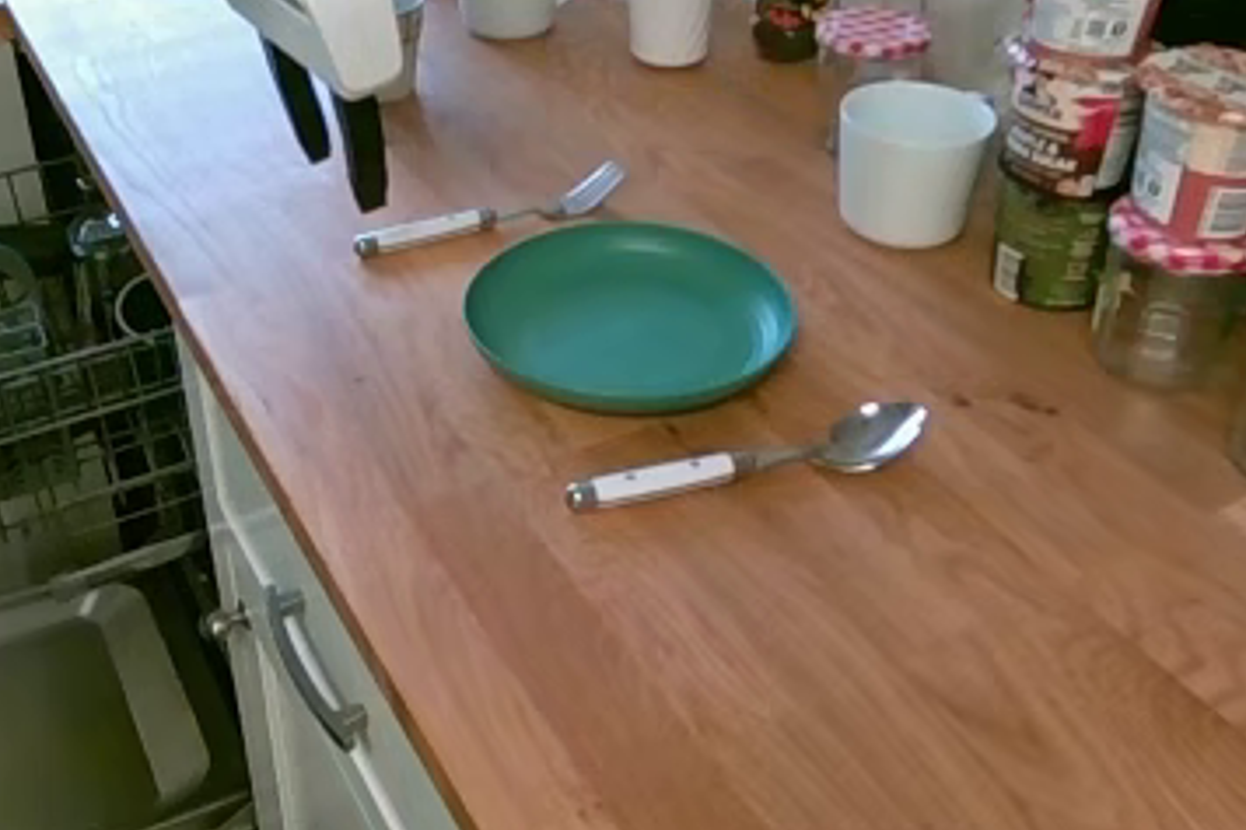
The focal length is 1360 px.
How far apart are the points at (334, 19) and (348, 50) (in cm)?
1.8
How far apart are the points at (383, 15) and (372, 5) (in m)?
0.008
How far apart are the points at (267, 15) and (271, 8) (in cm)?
1.3
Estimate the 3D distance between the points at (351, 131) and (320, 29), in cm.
8.9
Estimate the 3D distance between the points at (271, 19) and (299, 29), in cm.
5.0
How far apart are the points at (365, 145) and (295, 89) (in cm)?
9.6
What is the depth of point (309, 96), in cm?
87.3
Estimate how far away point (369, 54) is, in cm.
72.5
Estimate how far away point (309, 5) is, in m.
0.703
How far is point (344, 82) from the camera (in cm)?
72.6
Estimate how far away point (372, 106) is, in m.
0.786
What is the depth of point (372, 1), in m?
0.716
